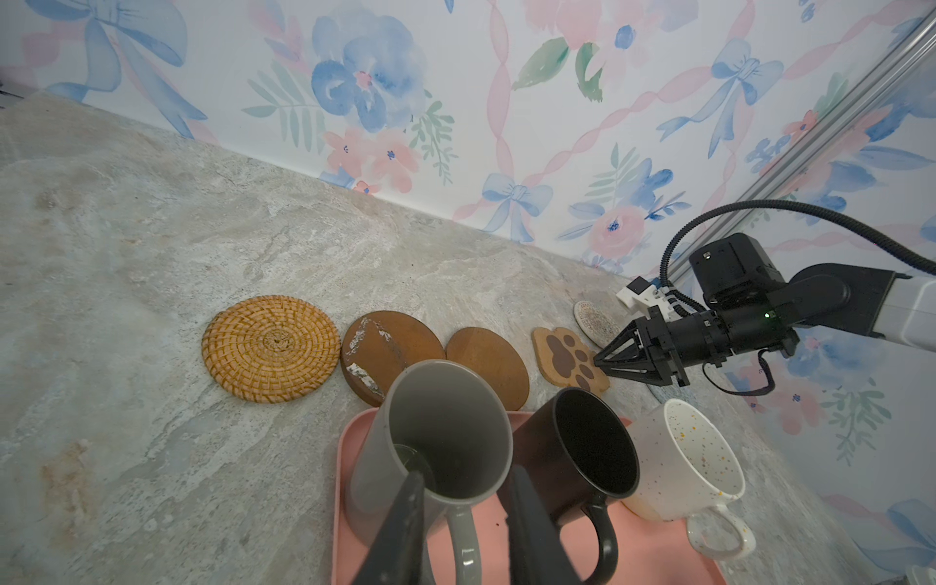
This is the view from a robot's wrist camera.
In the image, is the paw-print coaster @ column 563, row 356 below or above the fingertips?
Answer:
Above.
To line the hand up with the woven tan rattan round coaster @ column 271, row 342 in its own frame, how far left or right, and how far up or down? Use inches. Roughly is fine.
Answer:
Left 6 in, then down 3 in.
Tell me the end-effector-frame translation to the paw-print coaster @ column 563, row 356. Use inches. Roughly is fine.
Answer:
Right 6 in, then down 7 in, then forward 13 in.
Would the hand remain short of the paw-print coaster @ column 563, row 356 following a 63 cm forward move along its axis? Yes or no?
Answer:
No.
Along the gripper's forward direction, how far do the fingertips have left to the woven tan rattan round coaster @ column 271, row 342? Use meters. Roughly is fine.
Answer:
0.18 m.
